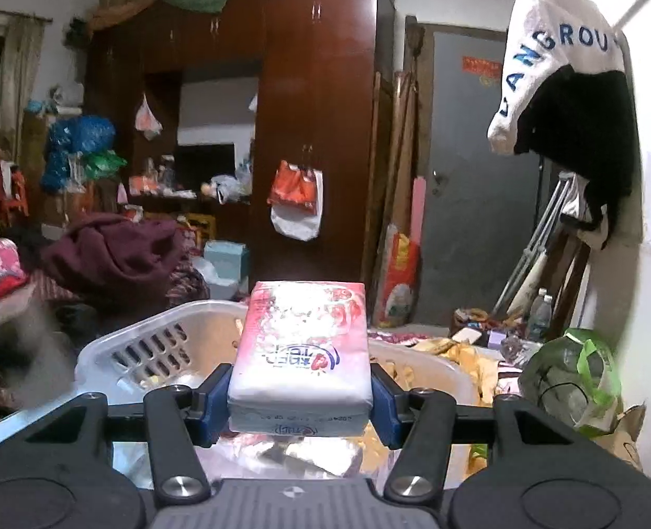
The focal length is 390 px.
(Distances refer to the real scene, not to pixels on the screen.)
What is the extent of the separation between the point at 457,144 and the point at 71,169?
2871 mm

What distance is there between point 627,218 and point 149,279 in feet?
4.502

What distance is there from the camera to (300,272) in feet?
8.249

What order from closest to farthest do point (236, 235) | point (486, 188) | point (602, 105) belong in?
point (602, 105)
point (486, 188)
point (236, 235)

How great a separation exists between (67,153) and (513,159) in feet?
10.877

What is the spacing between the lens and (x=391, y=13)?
232.2 centimetres

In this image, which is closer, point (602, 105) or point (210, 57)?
point (602, 105)

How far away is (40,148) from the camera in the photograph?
2641 millimetres

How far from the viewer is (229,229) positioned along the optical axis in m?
2.676

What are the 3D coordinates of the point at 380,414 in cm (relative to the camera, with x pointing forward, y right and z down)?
(11.0, 1.7, 4.5)

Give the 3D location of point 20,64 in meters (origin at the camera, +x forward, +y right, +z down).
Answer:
(2.413, -2.761, -1.909)

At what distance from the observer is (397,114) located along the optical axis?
2466 mm

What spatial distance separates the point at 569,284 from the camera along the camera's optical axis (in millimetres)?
1258

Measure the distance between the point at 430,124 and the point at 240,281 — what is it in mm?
1624

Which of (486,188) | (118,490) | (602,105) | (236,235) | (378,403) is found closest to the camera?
(118,490)

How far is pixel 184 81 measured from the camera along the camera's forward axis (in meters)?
2.933

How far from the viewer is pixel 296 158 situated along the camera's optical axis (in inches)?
93.73

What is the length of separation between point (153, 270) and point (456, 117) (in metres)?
2.112

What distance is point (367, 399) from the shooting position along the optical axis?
0.117m

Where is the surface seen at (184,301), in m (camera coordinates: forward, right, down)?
(1.051, -0.396, 0.102)

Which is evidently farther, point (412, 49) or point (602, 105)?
point (412, 49)

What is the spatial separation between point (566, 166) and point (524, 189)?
149.4cm

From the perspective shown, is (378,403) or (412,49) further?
(412,49)
